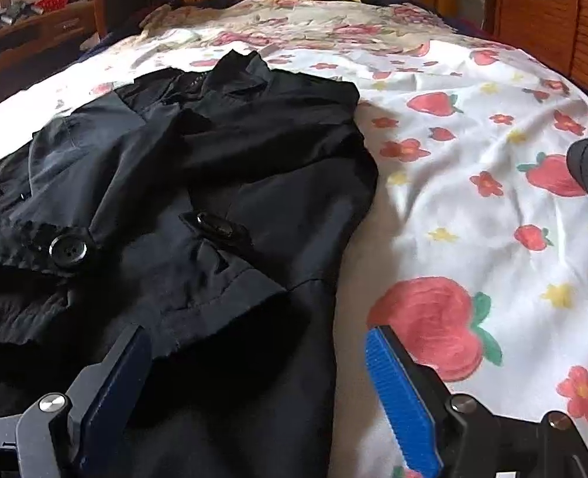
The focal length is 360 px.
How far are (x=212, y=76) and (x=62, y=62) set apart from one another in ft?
4.32

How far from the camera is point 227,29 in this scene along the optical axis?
1.04 meters

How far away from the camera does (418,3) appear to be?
1.30 meters

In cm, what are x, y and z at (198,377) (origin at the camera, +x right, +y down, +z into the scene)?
(-4.1, 6.0, 14.3)

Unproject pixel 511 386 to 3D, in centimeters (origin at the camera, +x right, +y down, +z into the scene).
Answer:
(11.1, 7.2, 14.4)

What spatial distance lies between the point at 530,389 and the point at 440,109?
0.38m

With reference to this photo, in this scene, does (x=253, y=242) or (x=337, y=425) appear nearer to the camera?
(x=337, y=425)

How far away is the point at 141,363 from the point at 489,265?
0.21m

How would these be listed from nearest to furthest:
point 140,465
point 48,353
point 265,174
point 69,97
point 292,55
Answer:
1. point 140,465
2. point 48,353
3. point 265,174
4. point 69,97
5. point 292,55

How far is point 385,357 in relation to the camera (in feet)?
0.32

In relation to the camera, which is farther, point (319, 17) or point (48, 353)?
point (319, 17)

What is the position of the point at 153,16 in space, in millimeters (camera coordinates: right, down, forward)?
(-577, -959, 1234)

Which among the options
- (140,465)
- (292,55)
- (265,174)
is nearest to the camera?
(140,465)

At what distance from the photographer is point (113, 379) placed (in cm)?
7.7

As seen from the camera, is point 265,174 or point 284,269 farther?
point 265,174

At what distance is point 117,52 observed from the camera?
0.90 m

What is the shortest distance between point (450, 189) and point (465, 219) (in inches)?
1.65

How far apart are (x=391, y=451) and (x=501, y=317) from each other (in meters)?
0.10

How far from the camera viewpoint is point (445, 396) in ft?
0.26

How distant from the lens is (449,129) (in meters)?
0.38

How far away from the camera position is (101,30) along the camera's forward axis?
1.07 metres

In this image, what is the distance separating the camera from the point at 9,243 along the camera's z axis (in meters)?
0.15

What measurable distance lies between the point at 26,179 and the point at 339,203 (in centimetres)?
31.7
